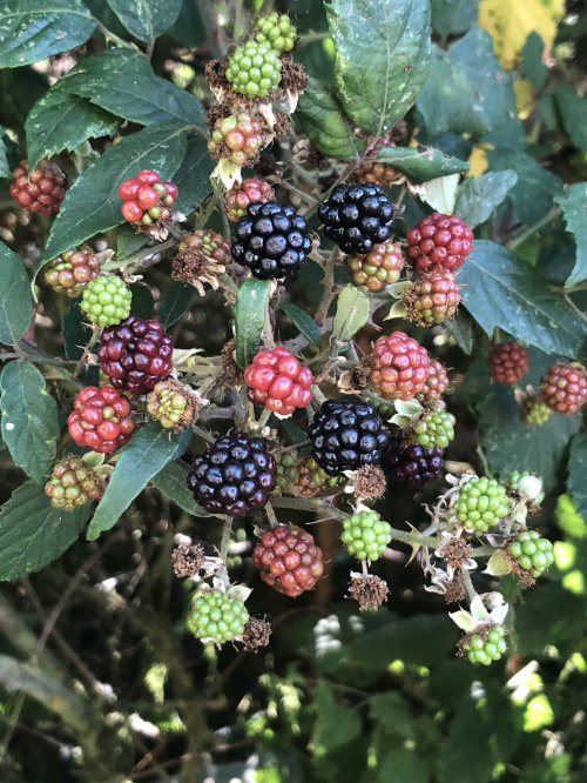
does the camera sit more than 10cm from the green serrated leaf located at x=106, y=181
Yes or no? Yes
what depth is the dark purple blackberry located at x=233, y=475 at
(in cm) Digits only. 21.3
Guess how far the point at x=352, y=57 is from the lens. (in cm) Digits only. 23.2
